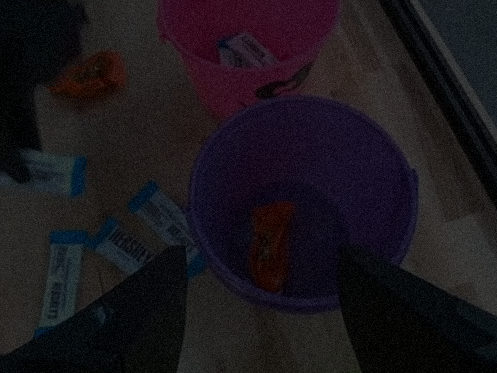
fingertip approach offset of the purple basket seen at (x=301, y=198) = 272mm.
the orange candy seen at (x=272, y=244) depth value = 359mm.
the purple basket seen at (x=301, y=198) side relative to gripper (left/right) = Right.
